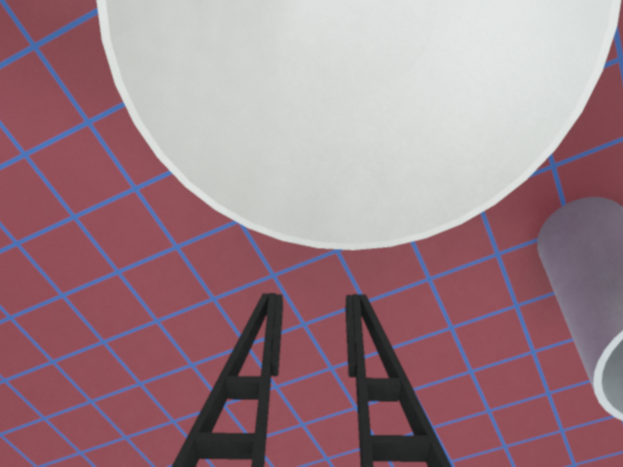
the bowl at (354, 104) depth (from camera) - 9.9 inches
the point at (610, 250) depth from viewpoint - 9.2 inches
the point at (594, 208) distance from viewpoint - 10.5 inches
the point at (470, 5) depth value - 8.9 inches
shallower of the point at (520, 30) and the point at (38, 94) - the point at (520, 30)
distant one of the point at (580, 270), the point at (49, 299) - the point at (49, 299)
